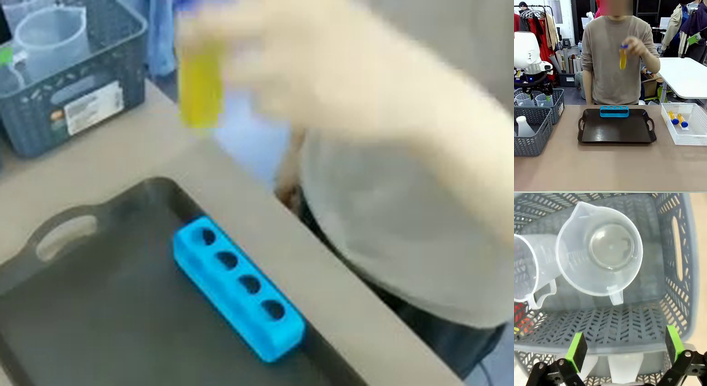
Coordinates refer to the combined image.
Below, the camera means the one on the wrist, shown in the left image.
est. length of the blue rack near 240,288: 18 cm
